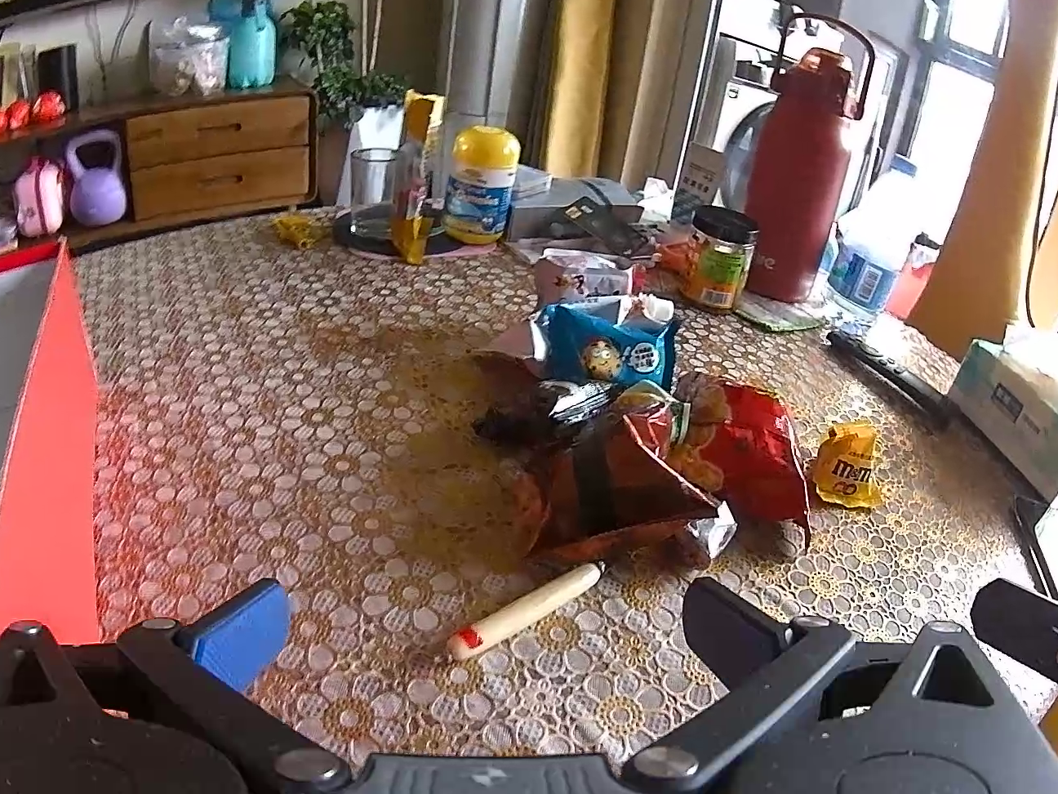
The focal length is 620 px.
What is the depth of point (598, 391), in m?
0.31
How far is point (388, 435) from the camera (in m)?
0.34
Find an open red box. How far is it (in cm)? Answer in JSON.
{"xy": [41, 483], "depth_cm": 18.0}
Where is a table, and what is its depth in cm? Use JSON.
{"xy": [264, 383], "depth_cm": 36.5}
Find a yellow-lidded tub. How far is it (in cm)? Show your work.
Position in the image: (482, 176)
Endpoints: (448, 180), (514, 190)
Size in pixels = √((514 − 448)² + (190 − 180)²) = 67 px
Real size ≈ 5.9 cm
Distance = focal length × real size ÷ size in pixels = 620 × 5.9 ÷ 67 = 54.6 cm
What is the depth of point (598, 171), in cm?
158.9
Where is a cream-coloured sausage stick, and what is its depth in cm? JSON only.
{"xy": [523, 612], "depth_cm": 24.6}
